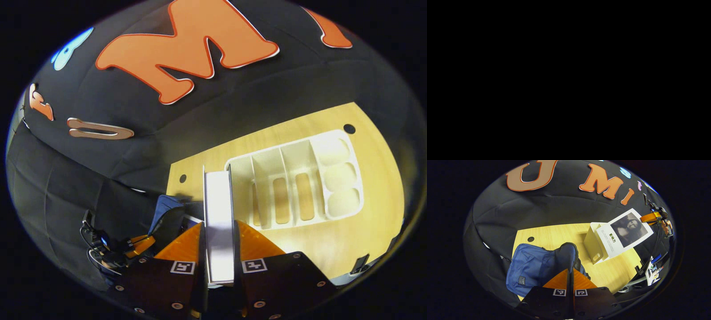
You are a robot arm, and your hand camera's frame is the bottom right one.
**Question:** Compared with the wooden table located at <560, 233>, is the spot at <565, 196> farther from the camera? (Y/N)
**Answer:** N.

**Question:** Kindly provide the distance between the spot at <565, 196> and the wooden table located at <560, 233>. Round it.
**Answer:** Close to 34 centimeters.

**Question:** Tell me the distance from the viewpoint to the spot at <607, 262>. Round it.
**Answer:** 47 centimeters from the camera.

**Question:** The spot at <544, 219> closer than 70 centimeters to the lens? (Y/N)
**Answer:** Y.

